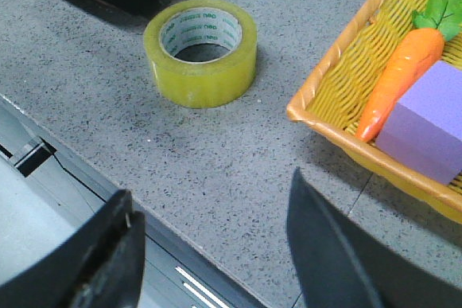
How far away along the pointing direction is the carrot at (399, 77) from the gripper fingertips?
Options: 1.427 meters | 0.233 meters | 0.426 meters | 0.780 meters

0.233 meters

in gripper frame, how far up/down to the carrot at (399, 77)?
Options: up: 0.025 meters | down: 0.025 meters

down: 0.025 meters

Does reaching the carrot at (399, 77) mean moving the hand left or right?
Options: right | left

right

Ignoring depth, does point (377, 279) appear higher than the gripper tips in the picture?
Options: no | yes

no

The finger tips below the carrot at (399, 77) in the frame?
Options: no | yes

yes

